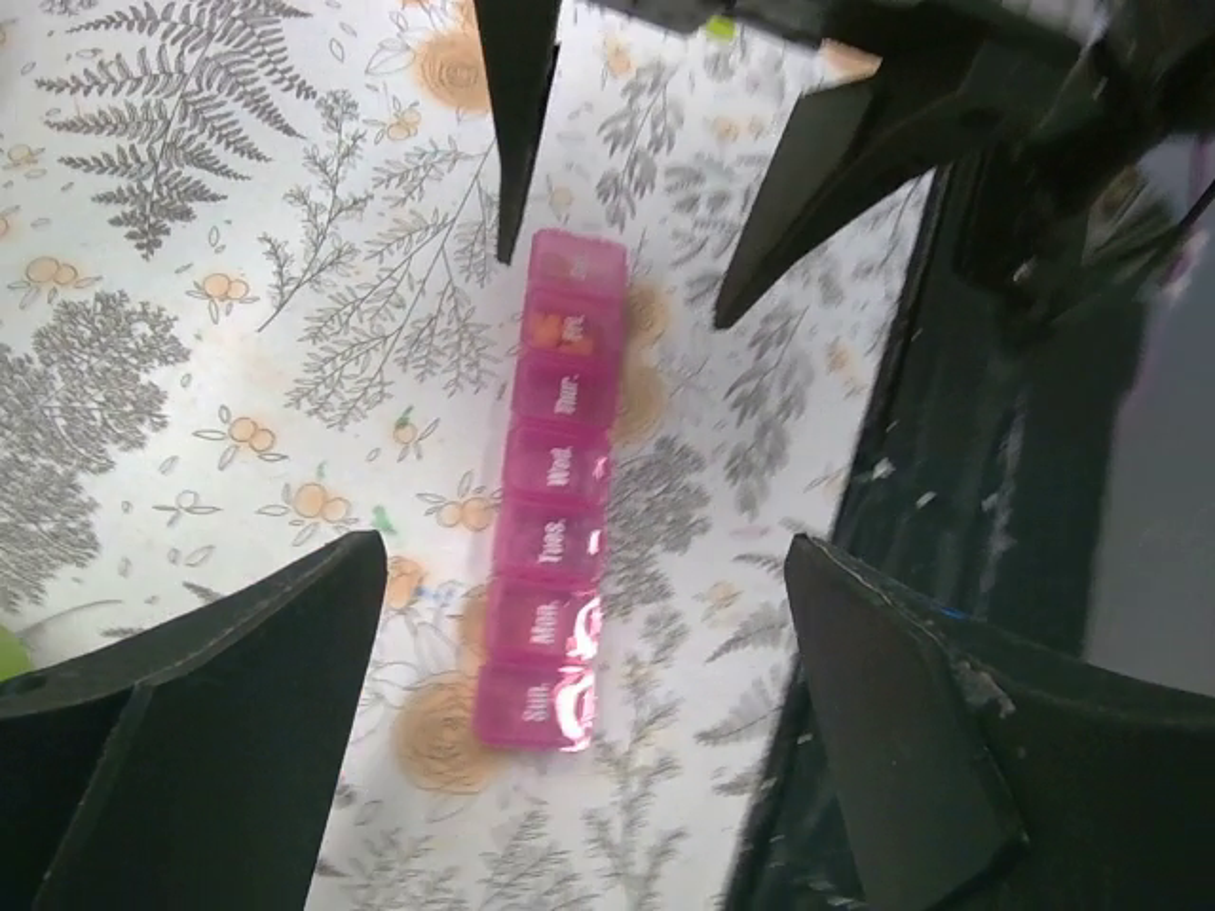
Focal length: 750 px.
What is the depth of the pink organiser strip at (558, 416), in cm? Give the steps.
Real size ≈ 19.7 cm
Edges: (531, 749), (573, 236)
Size in pixels = √((573 - 531)² + (749 - 236)²) = 515 px
Depth = focal length · real size / size in pixels = 750 · 19.7 / 515 = 28.7 cm
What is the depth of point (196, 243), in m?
0.291
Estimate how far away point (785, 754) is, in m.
0.288
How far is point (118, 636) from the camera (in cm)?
24.5
